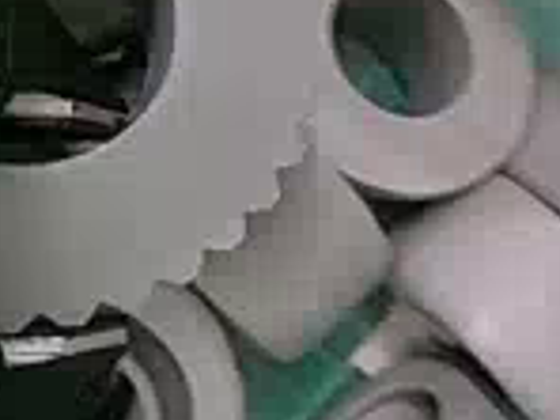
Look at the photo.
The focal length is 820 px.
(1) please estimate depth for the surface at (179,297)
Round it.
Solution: 22 centimetres
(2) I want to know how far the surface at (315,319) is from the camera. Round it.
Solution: 24 centimetres
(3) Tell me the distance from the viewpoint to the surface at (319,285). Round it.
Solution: 24 centimetres
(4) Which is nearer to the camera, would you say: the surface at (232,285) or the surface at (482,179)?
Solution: the surface at (232,285)
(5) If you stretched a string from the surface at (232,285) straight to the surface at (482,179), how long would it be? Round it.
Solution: 9 centimetres
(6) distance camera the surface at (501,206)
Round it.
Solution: 26 centimetres
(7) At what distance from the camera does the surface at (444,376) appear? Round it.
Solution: 29 centimetres
